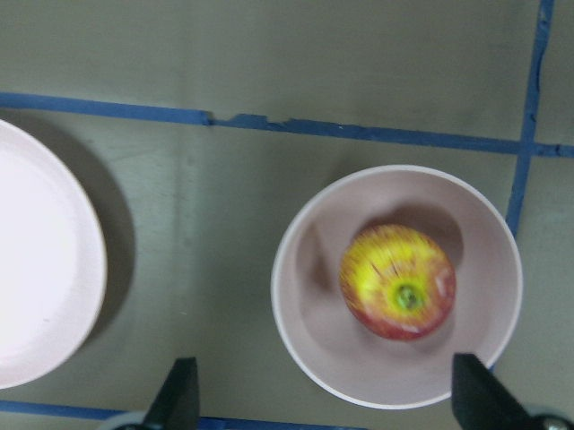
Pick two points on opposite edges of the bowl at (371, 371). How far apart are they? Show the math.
Physical size ≈ 15.4 cm
Edge pixels: (294, 360), (496, 211)
Apparent size = √((496 − 294)² + (360 − 211)²) = 251 px
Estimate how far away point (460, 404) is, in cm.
13.8
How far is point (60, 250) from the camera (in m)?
0.305
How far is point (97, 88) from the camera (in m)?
0.293
